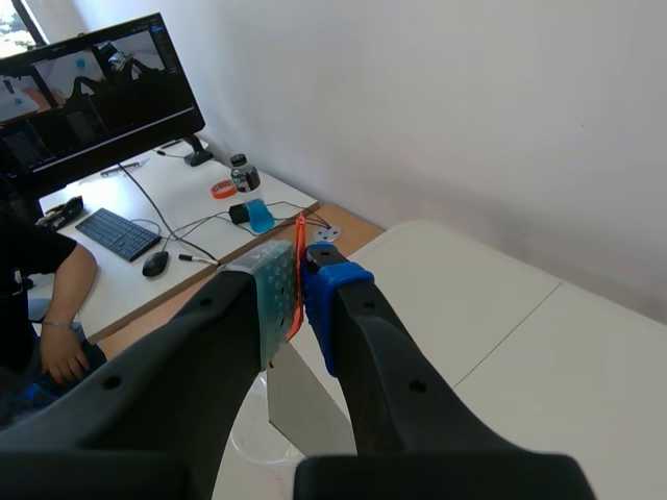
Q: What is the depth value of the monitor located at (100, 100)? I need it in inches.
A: approximately 48.5 inches
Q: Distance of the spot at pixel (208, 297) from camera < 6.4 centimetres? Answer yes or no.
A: no
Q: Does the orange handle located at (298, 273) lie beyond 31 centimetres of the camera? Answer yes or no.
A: no
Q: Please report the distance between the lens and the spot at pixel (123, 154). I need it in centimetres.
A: approximately 133.5 centimetres
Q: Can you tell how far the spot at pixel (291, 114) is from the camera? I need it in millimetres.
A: approximately 1131 millimetres
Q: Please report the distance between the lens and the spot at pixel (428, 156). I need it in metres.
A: approximately 0.819 metres
